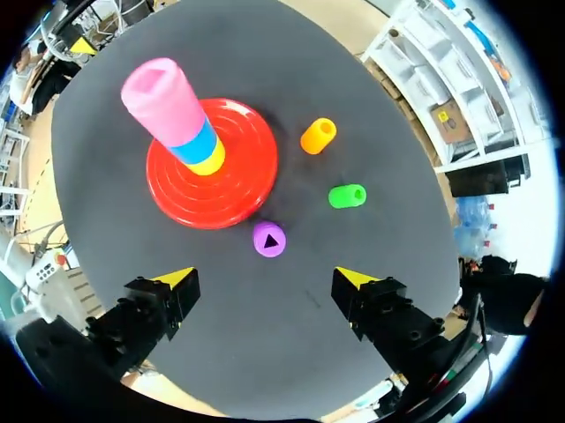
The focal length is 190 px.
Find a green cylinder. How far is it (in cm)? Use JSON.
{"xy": [346, 196], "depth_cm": 19.9}
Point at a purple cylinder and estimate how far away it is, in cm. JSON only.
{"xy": [269, 239], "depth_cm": 18.1}
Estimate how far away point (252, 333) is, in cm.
22.1
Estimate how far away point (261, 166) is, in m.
0.210
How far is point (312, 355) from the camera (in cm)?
22.5
